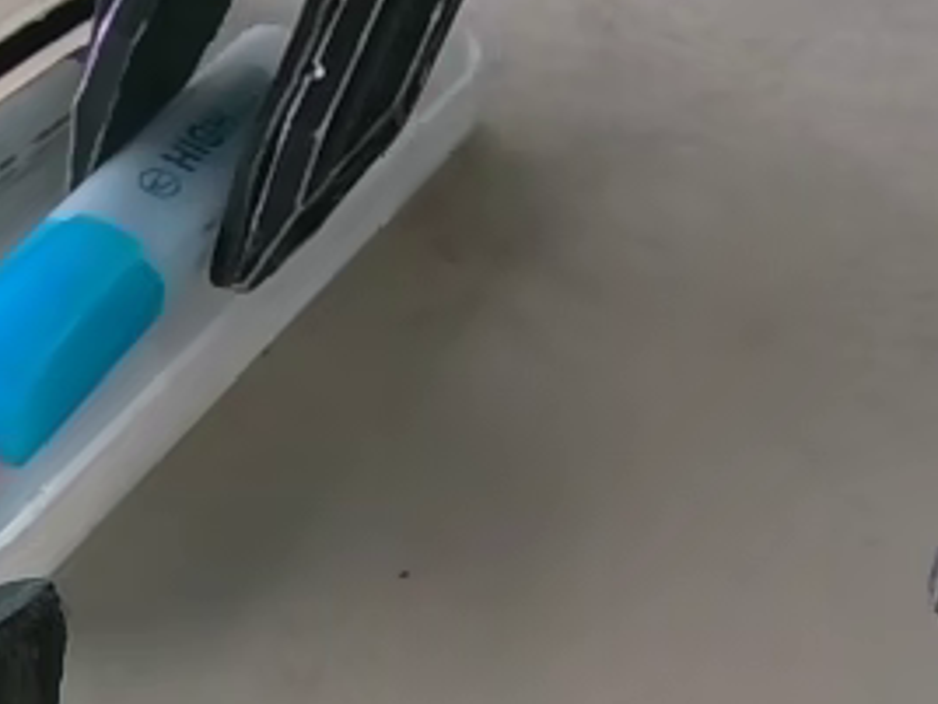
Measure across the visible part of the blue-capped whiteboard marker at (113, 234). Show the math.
Physical size ≈ 2.4 cm
Opposite edges: (73, 194), (172, 293)
Size in pixels = sqrt((172 - 73)^2 + (293 - 194)^2) = 140 px
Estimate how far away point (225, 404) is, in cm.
24.2
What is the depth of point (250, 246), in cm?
23.9
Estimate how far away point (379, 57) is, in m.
0.232
